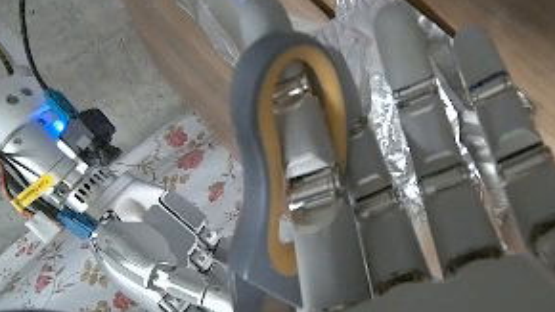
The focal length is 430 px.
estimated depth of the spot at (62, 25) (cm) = 98
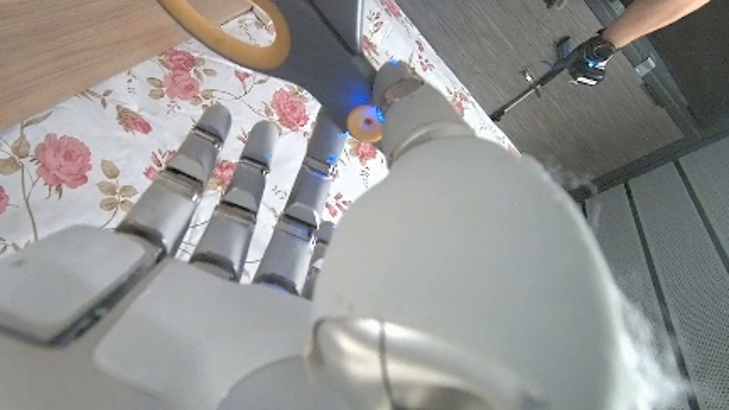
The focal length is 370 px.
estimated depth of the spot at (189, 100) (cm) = 55
